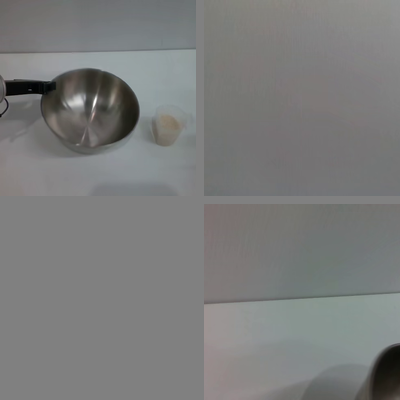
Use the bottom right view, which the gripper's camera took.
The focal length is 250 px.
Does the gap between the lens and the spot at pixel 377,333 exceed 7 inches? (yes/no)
yes
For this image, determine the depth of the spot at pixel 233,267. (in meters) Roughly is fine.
0.35 meters or so.
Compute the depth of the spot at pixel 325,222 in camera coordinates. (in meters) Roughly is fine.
0.34 meters or so.
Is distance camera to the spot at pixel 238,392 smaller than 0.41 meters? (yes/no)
yes
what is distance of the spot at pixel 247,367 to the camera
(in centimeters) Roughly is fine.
31 centimeters, roughly.
